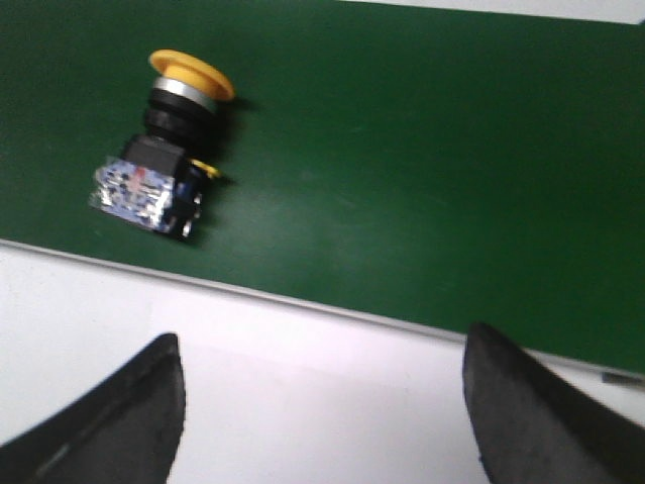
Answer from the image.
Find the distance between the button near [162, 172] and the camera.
214 mm

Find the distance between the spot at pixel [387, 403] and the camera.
276 mm

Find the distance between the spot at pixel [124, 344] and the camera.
305 mm

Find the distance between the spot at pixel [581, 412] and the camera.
78 mm

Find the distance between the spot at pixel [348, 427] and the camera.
276 mm

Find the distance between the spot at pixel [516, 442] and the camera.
91 mm

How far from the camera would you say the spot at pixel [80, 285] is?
317 mm

